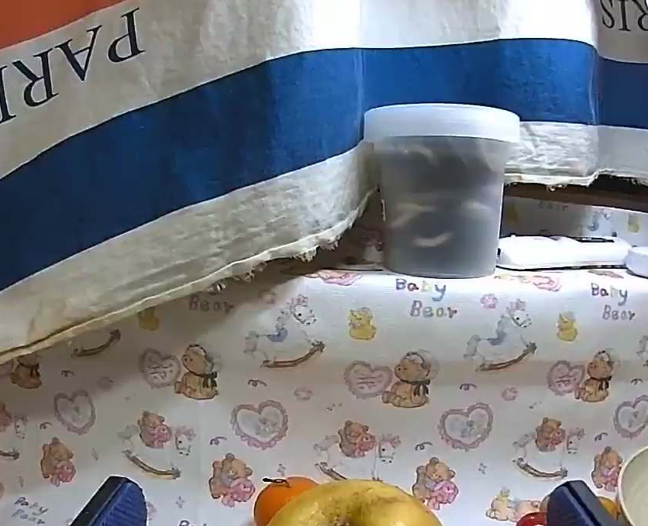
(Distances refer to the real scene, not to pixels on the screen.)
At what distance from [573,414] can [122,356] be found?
0.30 meters

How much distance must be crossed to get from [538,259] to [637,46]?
0.25 meters

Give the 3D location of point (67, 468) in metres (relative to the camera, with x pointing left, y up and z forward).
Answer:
(0.183, -0.136, 0.277)

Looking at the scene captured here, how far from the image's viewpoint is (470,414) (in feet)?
0.92

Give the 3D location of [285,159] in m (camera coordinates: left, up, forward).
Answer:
(0.020, 0.056, 0.250)

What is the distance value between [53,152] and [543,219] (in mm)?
376

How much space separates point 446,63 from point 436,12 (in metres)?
0.04

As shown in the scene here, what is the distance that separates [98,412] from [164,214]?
0.14 meters

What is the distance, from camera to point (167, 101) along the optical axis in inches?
9.46

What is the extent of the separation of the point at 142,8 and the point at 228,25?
55 mm

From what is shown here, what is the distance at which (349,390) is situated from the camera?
0.28 metres

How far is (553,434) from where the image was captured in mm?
278

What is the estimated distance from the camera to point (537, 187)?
393 millimetres

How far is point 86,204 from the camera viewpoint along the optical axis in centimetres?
23.6

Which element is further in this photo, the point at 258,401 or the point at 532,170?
the point at 532,170

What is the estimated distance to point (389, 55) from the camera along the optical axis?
333mm

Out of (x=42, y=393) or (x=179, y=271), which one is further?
(x=42, y=393)

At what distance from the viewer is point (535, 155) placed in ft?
1.04

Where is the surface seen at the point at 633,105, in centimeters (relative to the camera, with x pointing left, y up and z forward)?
(-27.8, 15.8, 35.5)

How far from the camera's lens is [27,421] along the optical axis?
281mm

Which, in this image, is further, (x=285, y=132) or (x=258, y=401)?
(x=258, y=401)
